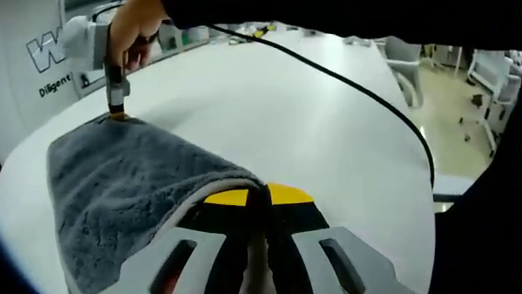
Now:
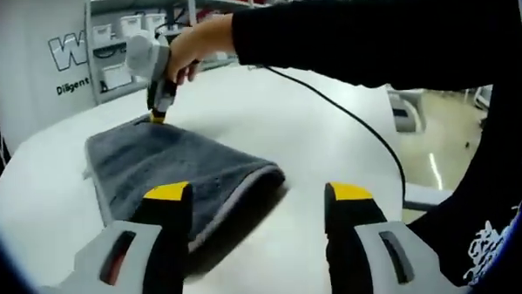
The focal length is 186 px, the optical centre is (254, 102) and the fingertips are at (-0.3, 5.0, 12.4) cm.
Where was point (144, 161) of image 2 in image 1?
[95, 172]
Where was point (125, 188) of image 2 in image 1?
[73, 211]
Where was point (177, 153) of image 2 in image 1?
[131, 158]
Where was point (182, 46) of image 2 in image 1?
[119, 22]
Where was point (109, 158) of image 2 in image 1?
[64, 169]
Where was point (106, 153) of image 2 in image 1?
[62, 163]
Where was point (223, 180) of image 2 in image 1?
[177, 195]
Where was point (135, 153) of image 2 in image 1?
[89, 160]
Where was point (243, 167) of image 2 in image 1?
[200, 176]
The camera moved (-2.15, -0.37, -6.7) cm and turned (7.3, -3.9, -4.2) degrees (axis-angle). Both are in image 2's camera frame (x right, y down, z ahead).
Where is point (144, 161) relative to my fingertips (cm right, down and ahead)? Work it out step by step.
Same point in image 1: (95, 172)
Lens distortion: too large to triangulate
Depth ~ 20.4 cm
Right of the camera ~ -14.5 cm
Down from the camera ~ 7.8 cm
Offset = (right, down, depth) - fingertips = (-14.5, 7.8, 20.4) - (-0.3, 5.0, 12.4) = (-14.2, 2.8, 8.0) cm
Between the fingers? no
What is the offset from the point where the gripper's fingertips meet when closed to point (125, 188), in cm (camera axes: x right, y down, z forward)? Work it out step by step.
Same point in image 1: (73, 211)
Lens distortion: too large to triangulate
Depth ~ 15.5 cm
Right of the camera ~ -14.7 cm
Down from the camera ~ 9.7 cm
Offset = (right, down, depth) - fingertips = (-14.7, 9.7, 15.5) - (-0.3, 5.0, 12.4) = (-14.4, 4.7, 3.1) cm
Between the fingers? no
